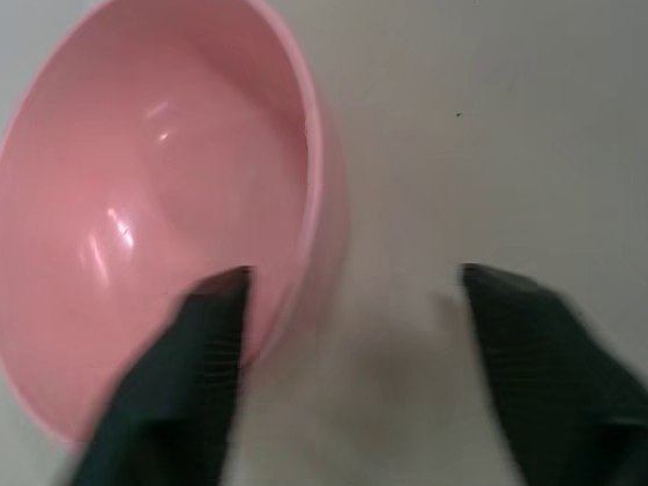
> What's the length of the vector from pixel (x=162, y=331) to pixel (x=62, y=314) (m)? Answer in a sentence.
It's about 0.123 m.
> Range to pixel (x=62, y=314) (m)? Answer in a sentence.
Pixel (x=62, y=314) sits about 0.170 m away.
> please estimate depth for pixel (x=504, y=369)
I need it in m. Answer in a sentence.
Pixel (x=504, y=369) sits about 0.084 m away.
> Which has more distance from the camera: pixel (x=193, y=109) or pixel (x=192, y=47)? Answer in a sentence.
Pixel (x=193, y=109) is the more distant one.
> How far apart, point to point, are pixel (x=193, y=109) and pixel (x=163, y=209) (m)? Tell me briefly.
About 0.041 m.
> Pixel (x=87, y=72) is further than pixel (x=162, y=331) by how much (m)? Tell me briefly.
About 0.086 m.
